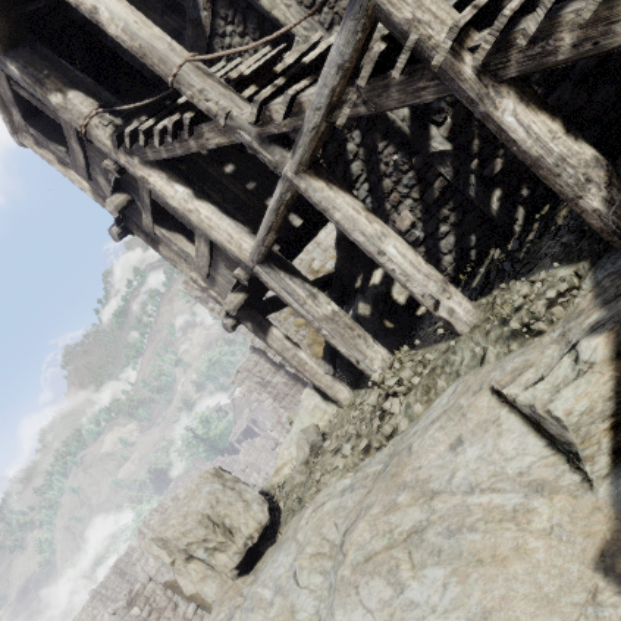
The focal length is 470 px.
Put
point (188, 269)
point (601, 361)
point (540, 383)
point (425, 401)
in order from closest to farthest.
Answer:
point (601, 361) < point (540, 383) < point (425, 401) < point (188, 269)

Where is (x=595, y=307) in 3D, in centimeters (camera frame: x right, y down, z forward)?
(250, -2, 393)

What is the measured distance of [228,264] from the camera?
29.4ft

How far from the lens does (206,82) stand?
5.99 meters

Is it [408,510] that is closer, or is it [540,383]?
[540,383]

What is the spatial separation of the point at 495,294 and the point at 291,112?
10.7 ft

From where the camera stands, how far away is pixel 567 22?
3.38m

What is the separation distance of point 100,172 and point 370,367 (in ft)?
20.2

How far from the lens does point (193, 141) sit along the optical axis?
683cm

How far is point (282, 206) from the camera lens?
6492 millimetres

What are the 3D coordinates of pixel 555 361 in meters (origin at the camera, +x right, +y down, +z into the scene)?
(2.12, 0.45, 3.85)

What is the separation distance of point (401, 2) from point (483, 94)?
950 mm

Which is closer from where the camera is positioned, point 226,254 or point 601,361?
point 601,361

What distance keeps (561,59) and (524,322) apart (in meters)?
2.30

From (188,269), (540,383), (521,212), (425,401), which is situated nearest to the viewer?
(540,383)

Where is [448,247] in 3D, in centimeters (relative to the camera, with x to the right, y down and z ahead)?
(245, -108, 822)

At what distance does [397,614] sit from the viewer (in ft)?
13.5

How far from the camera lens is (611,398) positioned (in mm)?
3258

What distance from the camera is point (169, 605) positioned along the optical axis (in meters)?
17.3

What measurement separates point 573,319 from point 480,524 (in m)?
2.07

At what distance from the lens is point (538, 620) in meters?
3.12

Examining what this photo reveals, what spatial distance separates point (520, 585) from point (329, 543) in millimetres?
3098

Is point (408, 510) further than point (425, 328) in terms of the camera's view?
No
